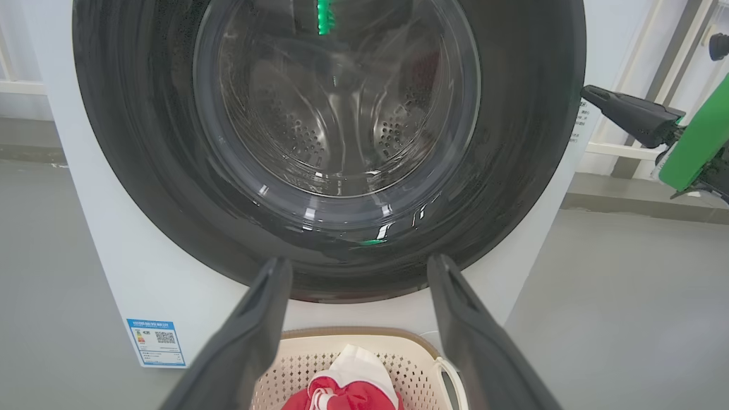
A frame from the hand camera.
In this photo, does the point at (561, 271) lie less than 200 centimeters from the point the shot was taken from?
Yes.
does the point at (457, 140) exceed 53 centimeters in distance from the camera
No.
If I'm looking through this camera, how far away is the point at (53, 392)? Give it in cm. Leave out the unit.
53
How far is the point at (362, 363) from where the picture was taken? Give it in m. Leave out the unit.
0.53
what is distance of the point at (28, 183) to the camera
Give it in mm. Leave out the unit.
1079
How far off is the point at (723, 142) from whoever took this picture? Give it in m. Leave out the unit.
0.21
